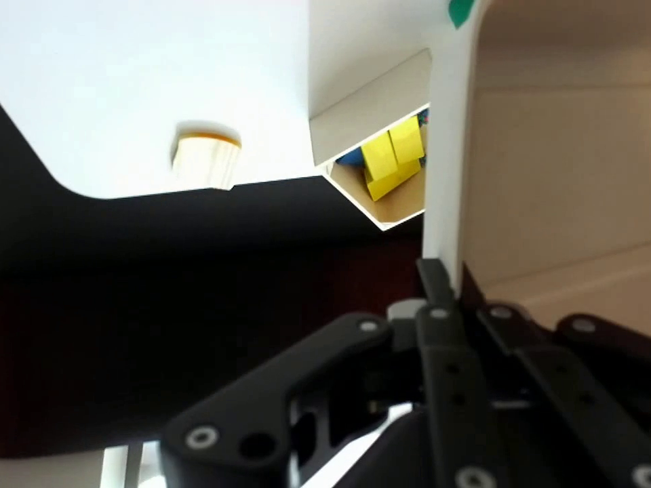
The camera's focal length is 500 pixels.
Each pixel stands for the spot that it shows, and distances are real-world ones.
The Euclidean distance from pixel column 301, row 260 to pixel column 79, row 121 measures 66 cm.
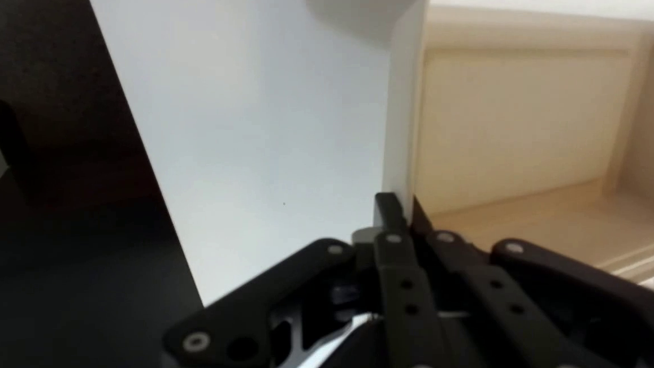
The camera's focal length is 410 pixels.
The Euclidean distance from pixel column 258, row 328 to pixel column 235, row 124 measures 15 cm.
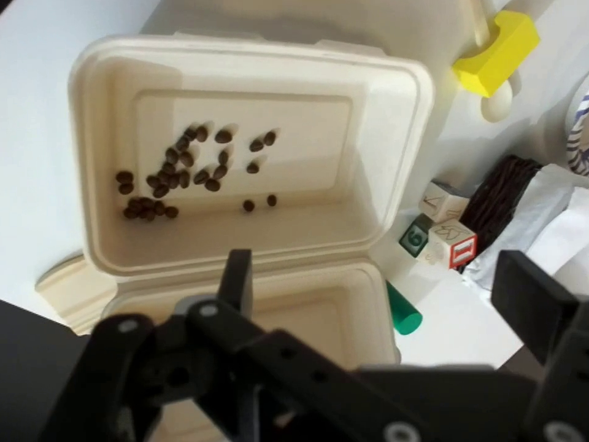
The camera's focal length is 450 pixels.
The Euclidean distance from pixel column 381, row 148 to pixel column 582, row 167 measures 26 cm.
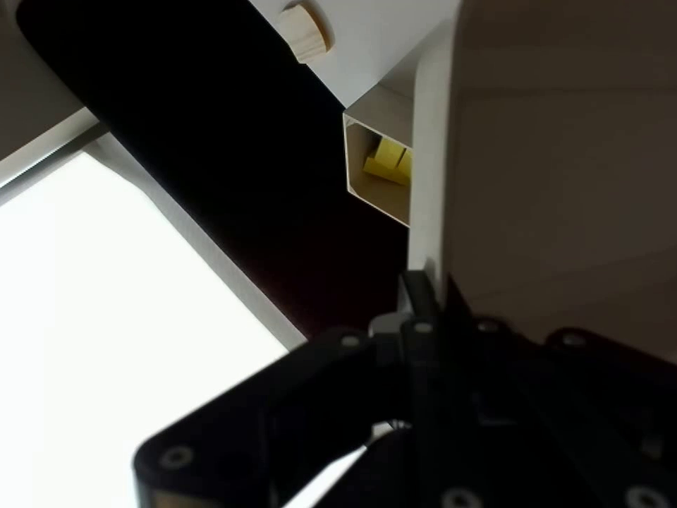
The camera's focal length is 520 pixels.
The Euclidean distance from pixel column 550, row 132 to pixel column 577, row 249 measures 6 cm.
